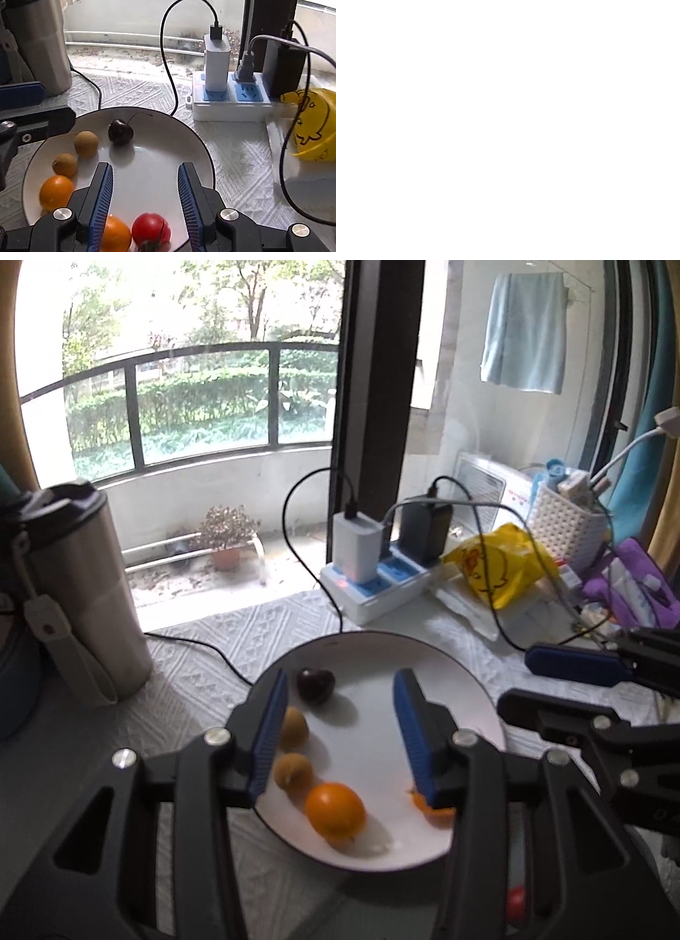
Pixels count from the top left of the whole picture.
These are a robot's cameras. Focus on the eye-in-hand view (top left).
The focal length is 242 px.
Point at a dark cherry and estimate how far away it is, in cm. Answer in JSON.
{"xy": [120, 131], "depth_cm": 25.0}
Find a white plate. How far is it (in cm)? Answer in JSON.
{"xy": [202, 155], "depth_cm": 21.7}
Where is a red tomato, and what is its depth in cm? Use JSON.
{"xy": [151, 228], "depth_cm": 16.2}
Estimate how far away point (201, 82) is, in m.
0.305
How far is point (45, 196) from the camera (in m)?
0.191
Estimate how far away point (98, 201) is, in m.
0.089
